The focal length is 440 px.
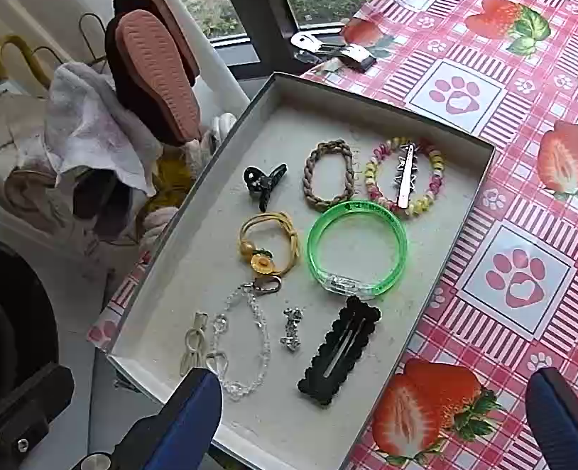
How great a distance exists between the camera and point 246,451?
11.78 inches

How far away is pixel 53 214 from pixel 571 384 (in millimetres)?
753

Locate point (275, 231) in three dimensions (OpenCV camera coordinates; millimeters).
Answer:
(-12, -3, 364)

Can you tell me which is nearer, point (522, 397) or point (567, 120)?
point (522, 397)

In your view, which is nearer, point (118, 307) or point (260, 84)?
point (118, 307)

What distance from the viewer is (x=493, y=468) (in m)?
0.26

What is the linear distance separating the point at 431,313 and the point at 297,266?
11.1 cm

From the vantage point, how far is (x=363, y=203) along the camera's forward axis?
1.099 feet

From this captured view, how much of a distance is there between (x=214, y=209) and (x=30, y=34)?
601 mm

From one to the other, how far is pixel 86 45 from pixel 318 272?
2.228 feet

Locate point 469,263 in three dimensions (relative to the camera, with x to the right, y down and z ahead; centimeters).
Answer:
(13.7, 2.2, 31.2)

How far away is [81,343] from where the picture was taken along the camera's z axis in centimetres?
96.3

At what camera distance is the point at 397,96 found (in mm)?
385

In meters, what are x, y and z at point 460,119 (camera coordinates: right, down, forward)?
(0.149, -0.105, 0.357)

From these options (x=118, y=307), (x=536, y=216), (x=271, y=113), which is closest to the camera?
(x=536, y=216)

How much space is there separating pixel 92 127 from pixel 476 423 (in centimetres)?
55.9

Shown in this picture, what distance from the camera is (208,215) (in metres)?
0.39

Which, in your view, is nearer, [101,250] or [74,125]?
[74,125]

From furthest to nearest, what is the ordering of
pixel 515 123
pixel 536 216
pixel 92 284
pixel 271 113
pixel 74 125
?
pixel 92 284
pixel 74 125
pixel 271 113
pixel 515 123
pixel 536 216

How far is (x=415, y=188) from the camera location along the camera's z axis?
340 mm

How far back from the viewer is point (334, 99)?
1.218ft

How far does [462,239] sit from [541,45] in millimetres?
236

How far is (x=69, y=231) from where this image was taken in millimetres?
792
